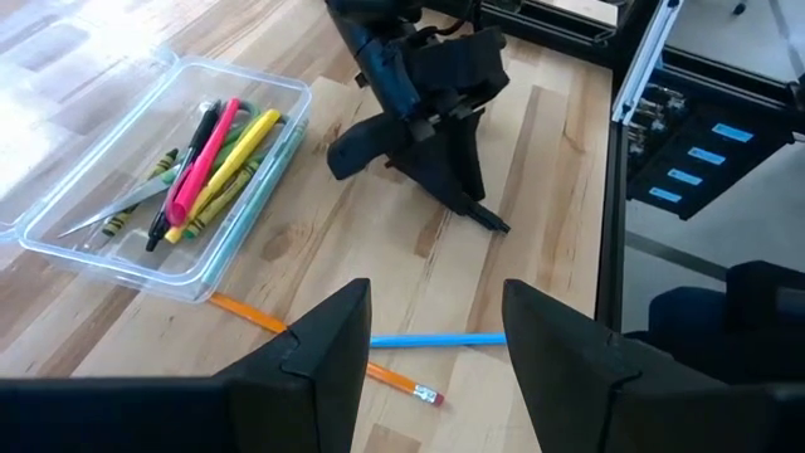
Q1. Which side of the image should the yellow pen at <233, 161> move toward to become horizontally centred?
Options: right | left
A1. right

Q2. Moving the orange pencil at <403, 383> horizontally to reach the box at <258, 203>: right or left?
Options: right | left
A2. left

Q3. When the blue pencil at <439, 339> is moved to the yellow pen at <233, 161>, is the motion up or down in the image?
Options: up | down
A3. up

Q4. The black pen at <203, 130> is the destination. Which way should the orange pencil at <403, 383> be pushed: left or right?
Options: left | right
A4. left

